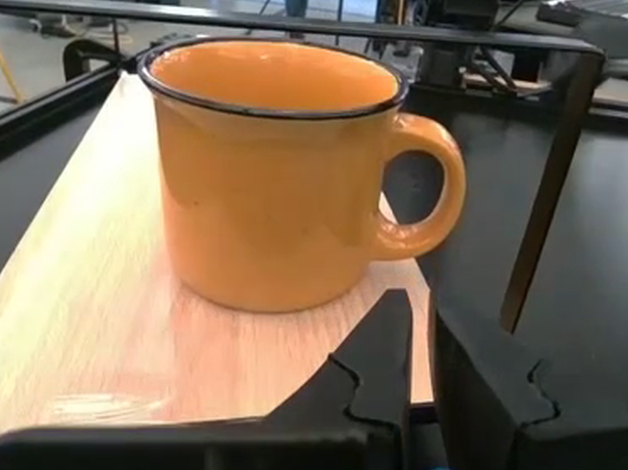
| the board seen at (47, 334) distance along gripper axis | 88 millimeters |
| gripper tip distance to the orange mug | 105 millimeters |
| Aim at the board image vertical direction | down |
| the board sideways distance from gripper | left 137 millimeters |
